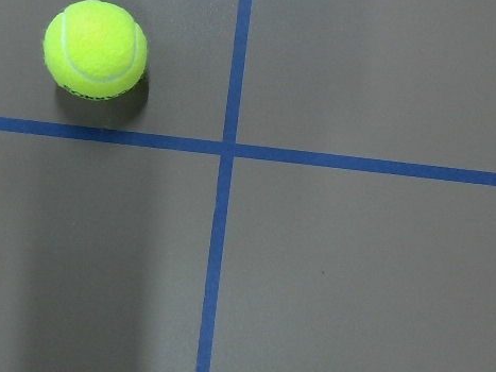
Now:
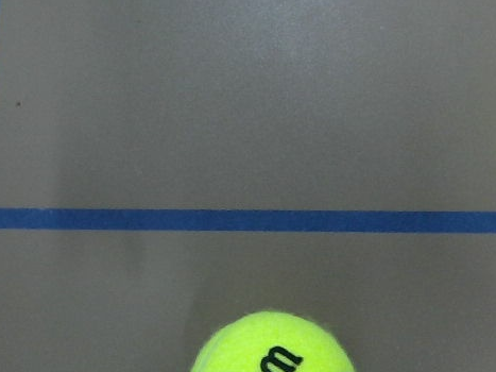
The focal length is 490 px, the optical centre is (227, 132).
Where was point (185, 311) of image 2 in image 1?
out of view
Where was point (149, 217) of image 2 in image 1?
out of view
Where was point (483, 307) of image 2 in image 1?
[12, 177]
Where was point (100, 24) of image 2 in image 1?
out of view
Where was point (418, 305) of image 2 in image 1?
out of view
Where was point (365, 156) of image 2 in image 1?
out of view
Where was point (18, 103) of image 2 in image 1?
out of view
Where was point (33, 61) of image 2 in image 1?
out of view
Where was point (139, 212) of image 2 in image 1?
out of view
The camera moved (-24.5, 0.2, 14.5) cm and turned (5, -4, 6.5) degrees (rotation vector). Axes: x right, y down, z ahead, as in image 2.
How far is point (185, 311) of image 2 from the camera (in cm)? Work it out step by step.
Match in image 1: out of view, so can't triangulate
Depth by eye: about 22.9 cm
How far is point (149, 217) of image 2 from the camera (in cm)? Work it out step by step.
Match in image 1: out of view, so can't triangulate
Depth by eye: about 23.7 cm
